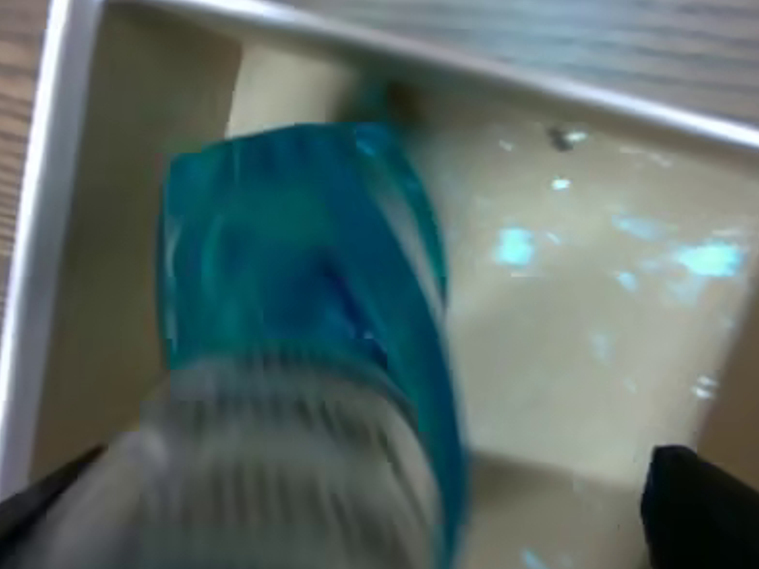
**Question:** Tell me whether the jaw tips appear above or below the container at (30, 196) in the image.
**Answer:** Below

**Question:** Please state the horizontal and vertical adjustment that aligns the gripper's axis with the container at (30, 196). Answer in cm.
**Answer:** Left: 6.3 cm and up: 3.4 cm

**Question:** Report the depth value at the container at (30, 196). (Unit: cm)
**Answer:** Approximately 11.2 cm

